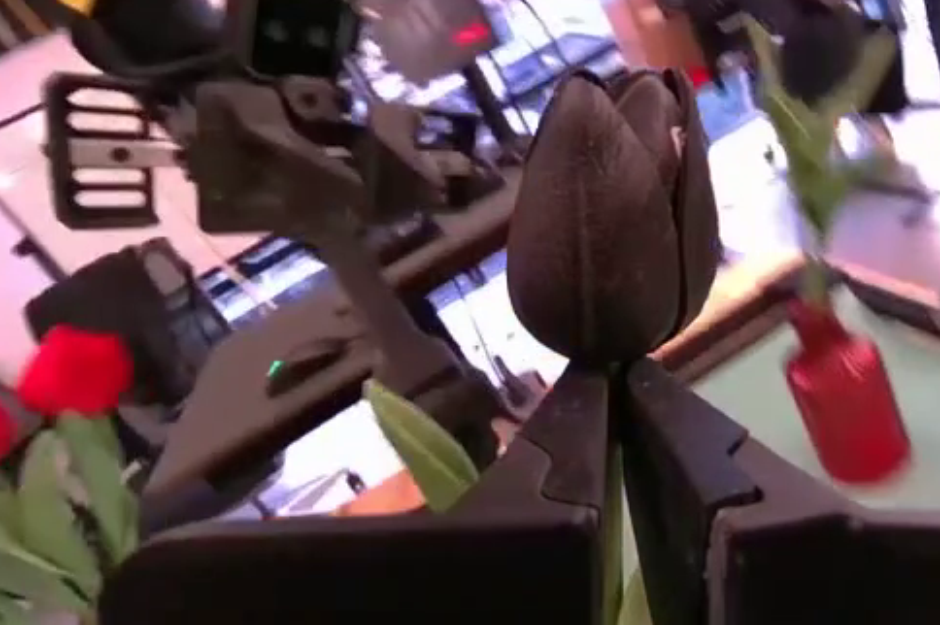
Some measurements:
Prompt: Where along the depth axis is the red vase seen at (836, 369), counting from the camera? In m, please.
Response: 0.378

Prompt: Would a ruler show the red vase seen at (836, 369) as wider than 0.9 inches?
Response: Yep

